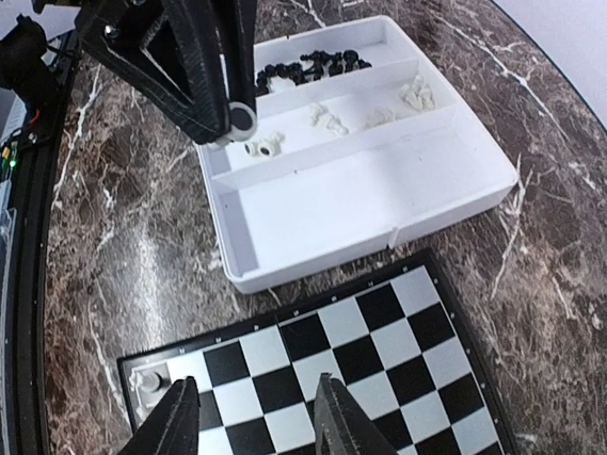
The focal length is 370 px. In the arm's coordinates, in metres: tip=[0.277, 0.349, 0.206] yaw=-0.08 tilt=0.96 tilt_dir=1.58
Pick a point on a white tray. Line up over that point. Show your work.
White tray: at (300, 212)
Going straight down, the gripper lands at: (291, 396)
Error right in the picture ≈ 0.014 m
Error up in the picture ≈ 0.160 m
Picture right, in the arm's axes = (cos(yaw), sin(yaw)) = (cos(-0.08), sin(-0.08)) = (0.997, -0.080)
Picture up, in the arm's axes = (-sin(yaw), cos(yaw)) = (0.080, 0.997)
Move = error right × picture right + error up × picture up = 0.014 × (0.997, -0.080) + 0.160 × (0.080, 0.997) = (0.027, 0.158) m
New position = tip + move = (0.277, 0.349) + (0.027, 0.158) = (0.304, 0.507) m
Distance to move = √(0.027² + 0.158²) = 0.160 m
Already lined up (within 0.02 m)? 0.160 ≥ 0.02, so no
